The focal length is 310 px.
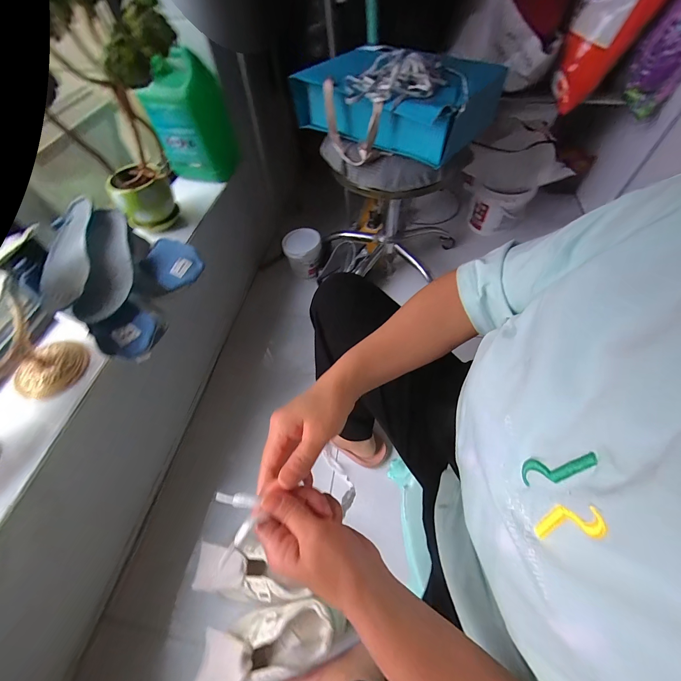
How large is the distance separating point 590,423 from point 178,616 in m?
0.84

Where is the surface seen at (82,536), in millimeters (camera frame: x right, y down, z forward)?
(-529, 400, 626)

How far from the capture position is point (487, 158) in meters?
0.92

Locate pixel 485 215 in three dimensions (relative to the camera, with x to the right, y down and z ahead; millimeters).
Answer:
(530, -457, 1120)

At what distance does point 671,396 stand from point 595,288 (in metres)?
0.09

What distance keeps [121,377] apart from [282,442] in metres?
0.66

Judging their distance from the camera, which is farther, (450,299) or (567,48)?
(567,48)

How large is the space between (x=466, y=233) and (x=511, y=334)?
948 mm

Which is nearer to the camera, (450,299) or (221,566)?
(450,299)

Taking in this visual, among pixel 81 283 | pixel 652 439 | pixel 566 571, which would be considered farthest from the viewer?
pixel 81 283

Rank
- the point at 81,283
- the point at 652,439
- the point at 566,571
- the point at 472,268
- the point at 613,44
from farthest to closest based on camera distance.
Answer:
the point at 613,44 > the point at 81,283 > the point at 472,268 > the point at 566,571 > the point at 652,439

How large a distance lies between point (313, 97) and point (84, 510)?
100.5 centimetres

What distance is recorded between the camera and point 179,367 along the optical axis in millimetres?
845

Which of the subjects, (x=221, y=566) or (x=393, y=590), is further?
(x=221, y=566)

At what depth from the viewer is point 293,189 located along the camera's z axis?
48.87 inches

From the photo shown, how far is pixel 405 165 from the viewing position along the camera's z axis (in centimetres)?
65.2

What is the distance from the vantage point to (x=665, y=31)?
0.77 metres

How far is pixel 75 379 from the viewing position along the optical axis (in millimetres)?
551

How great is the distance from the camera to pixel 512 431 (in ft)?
0.74

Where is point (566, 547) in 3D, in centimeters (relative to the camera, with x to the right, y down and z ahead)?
(13.2, 12.1, 17.8)

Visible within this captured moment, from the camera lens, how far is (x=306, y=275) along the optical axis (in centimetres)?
106.3

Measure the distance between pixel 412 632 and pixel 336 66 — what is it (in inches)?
38.22

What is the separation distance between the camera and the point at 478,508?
0.26m
